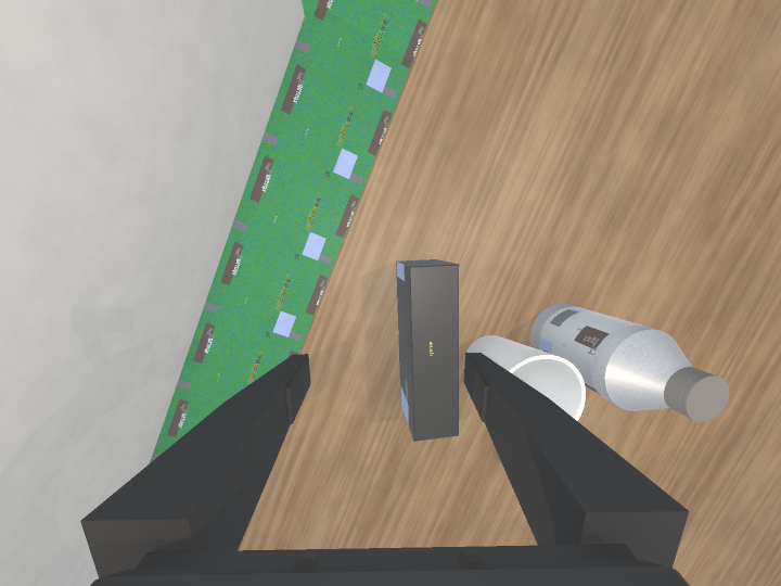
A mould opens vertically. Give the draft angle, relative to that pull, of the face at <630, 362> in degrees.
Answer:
35°
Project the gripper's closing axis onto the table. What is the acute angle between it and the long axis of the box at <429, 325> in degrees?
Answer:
88°
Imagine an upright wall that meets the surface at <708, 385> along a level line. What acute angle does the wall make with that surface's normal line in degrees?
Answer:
0°
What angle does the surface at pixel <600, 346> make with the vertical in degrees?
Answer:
0°
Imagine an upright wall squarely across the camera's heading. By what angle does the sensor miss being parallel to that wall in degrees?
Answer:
77°
